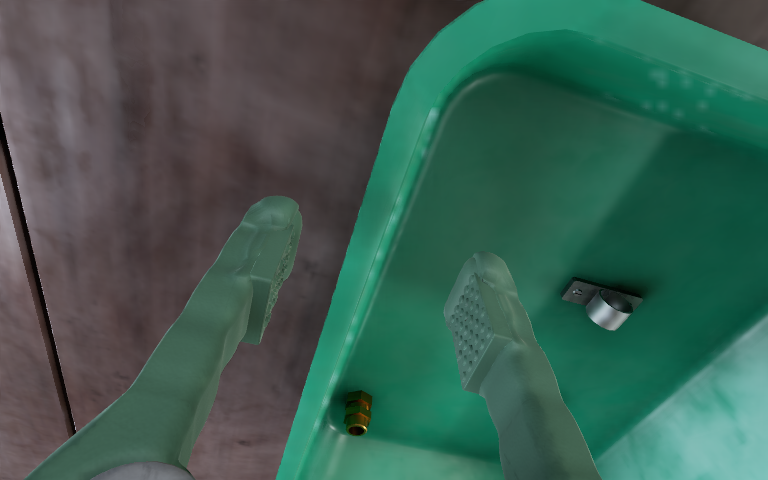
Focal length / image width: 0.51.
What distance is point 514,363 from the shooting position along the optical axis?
0.10m

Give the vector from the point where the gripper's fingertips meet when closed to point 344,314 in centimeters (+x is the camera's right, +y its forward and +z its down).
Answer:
(-1.6, 4.5, 2.5)

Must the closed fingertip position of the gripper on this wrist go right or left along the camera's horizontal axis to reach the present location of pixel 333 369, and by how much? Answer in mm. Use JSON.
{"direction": "left", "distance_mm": 23}

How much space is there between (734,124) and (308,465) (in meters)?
0.41

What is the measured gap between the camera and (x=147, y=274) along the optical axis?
32.1 cm

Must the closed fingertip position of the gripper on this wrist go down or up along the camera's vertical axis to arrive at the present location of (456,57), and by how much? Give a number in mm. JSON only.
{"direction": "up", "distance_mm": 63}

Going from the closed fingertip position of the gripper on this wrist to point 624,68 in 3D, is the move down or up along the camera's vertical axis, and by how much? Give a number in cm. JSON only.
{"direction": "up", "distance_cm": 6.9}

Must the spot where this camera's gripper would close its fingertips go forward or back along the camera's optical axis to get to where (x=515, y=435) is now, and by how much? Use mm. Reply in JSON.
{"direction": "back", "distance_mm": 47}

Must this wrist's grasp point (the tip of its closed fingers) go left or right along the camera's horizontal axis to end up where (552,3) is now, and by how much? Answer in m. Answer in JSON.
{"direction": "right", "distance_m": 0.049}

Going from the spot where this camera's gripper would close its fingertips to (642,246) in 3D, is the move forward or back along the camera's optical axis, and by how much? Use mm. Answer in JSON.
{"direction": "forward", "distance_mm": 153}

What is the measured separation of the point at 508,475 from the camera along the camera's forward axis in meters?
0.09

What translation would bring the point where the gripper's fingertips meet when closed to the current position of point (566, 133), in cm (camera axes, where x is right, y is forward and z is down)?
(11.3, 10.8, -7.3)

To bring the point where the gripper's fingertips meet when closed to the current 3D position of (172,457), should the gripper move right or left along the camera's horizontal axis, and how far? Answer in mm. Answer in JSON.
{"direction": "left", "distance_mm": 29}

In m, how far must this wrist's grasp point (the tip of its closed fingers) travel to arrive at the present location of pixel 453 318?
0.03

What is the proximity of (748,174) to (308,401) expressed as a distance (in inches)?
11.99

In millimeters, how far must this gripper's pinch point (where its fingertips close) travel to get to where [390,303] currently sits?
195

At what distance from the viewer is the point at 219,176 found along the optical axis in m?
0.27

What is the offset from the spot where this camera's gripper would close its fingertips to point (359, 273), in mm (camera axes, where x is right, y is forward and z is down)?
(-8, 31, 5)

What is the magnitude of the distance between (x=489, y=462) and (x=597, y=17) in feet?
1.52

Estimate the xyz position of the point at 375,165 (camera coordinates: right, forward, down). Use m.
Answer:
(-0.003, 0.139, -0.026)
